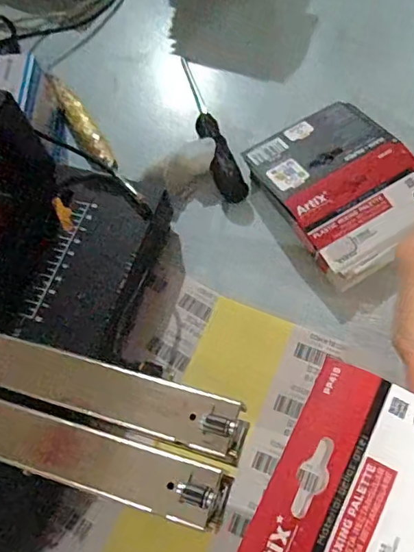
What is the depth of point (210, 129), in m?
0.41
